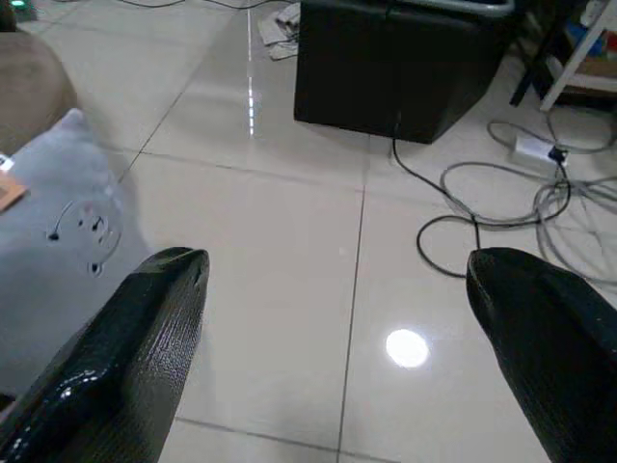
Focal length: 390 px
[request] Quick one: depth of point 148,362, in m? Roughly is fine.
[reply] Somewhere near 0.06 m.
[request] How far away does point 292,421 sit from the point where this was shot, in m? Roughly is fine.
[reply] Maybe 0.59 m.
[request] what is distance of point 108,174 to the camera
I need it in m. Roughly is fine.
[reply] The camera is 0.41 m from point 108,174.
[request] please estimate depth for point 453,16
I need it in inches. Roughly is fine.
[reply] Roughly 32 in from the viewpoint.
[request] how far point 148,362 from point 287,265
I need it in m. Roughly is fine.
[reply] 0.70 m
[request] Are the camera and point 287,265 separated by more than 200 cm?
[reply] no
